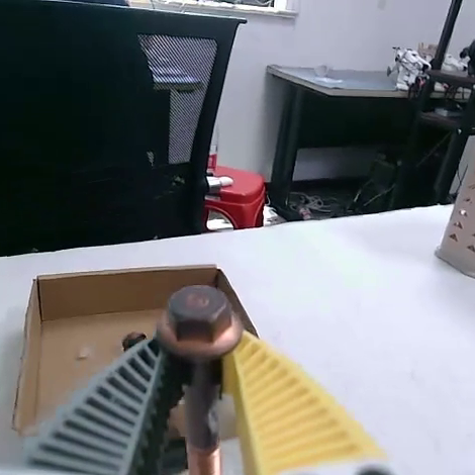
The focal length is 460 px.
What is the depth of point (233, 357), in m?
0.11
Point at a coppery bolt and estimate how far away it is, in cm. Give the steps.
Position in the image: (200, 312)
Edges: (168, 313), (231, 313)
Span in the image = 231 − 168 = 63 px
Real span ≈ 1.6 cm
Distance from the camera = focal length × real span / span in the image = 460 × 1.6 / 63 = 11.7 cm
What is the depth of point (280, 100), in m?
2.22
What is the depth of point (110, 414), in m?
0.09
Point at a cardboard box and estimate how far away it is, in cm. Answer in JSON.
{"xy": [81, 313], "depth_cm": 40.1}
